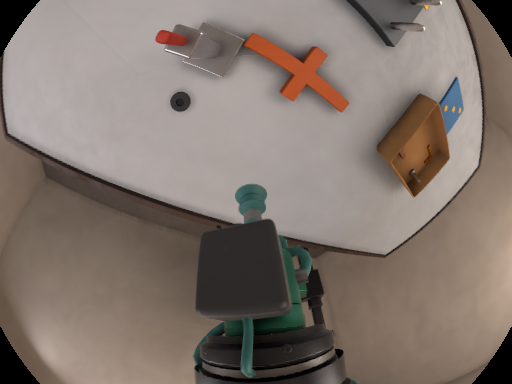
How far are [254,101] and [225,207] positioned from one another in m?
0.213

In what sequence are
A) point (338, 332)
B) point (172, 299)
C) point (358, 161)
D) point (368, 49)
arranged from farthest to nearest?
point (338, 332) > point (172, 299) > point (358, 161) > point (368, 49)

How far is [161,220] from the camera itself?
156.7 centimetres

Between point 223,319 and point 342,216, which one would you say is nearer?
point 223,319

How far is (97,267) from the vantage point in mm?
952

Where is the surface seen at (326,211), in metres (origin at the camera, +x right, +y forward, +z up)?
(0.169, 0.392, -0.047)

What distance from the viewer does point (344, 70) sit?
178mm

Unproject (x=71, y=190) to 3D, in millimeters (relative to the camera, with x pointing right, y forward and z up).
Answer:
(-2015, 1131, 16)

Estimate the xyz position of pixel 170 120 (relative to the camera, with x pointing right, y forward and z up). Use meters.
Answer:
(-0.121, 0.212, 0.101)

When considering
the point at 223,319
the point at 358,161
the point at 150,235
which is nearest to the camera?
the point at 223,319

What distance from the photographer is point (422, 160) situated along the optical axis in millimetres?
297

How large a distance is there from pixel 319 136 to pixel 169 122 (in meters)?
0.228

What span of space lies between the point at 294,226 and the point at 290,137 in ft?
0.794

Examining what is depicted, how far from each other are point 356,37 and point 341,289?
260.4 cm

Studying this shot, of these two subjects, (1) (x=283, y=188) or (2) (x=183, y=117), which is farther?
(1) (x=283, y=188)

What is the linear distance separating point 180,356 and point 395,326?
2178mm

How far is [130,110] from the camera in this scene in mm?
187

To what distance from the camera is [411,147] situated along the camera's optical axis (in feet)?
0.882

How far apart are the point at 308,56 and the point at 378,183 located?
0.327 m

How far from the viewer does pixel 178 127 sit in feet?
0.727

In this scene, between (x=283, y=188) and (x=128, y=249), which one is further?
(x=128, y=249)

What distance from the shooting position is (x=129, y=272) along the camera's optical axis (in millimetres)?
1124

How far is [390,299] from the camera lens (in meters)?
1.297
